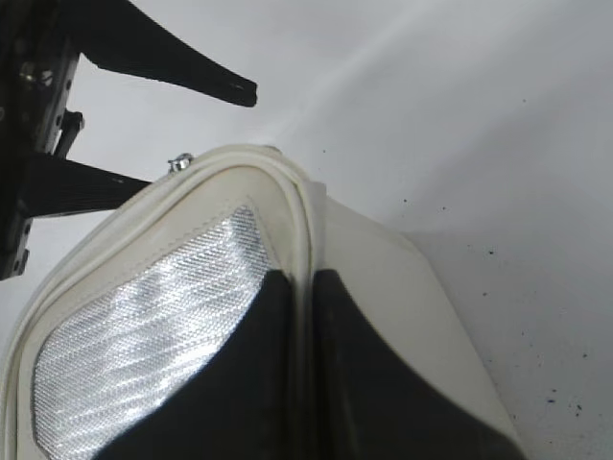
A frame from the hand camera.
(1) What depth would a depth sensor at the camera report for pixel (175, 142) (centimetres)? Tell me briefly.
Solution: In camera coordinates, pixel (175, 142) has a depth of 36.4 cm.
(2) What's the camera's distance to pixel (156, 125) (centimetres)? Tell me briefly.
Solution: Pixel (156, 125) lies at roughly 37.8 cm from the camera.
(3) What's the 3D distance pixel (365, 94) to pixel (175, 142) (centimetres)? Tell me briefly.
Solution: Taking depth into account, pixel (365, 94) and pixel (175, 142) are 16.6 cm apart.
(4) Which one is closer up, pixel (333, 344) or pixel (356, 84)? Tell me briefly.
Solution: Of pixel (333, 344) and pixel (356, 84), the lower depth value goes to pixel (333, 344).
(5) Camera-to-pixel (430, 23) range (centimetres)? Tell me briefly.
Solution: The estimated depth of pixel (430, 23) from the camera is 25.0 cm.
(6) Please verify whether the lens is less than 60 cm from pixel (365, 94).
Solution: Yes.
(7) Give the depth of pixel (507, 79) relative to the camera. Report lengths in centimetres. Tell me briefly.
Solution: The depth of pixel (507, 79) is 22.5 cm.
